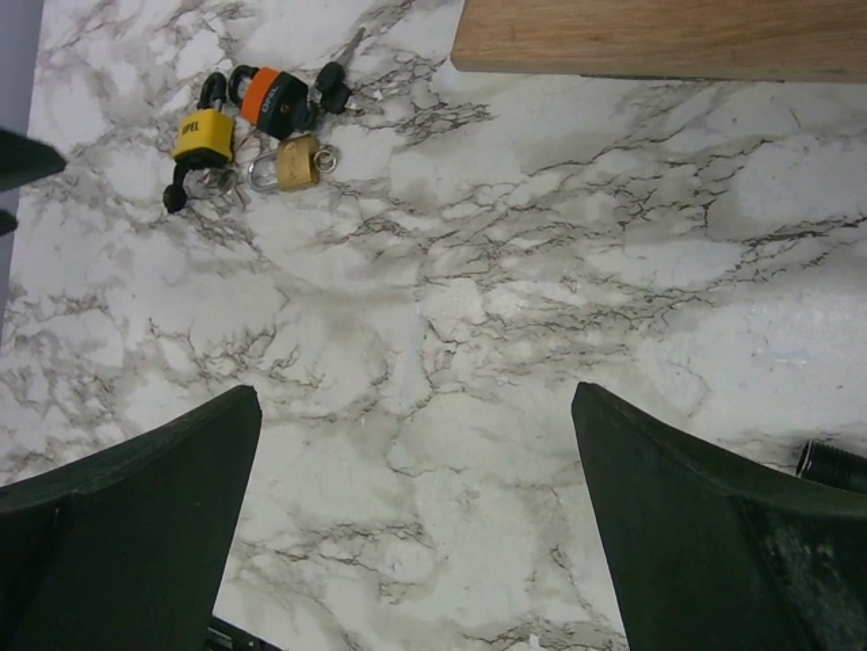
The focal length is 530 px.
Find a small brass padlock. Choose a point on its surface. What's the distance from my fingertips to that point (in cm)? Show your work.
Where the fingertips would meet: at (415, 399), depth ~ 14.9 cm
Small brass padlock: at (300, 159), depth ~ 38.2 cm
Forward = object depth - fingertip depth = 38.2 - 14.9 = 23.3 cm
Right of the fingertips ~ -9.3 cm
Down from the fingertips ~ -14.1 cm
Straight-line distance = sqrt(forward**2 + right**2 + down**2) = sqrt(23.3**2 + (-9.3)**2 + (-14.1)**2) = 28.8 cm
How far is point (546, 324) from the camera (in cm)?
30.7
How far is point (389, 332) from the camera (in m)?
0.354
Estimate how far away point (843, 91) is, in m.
0.249
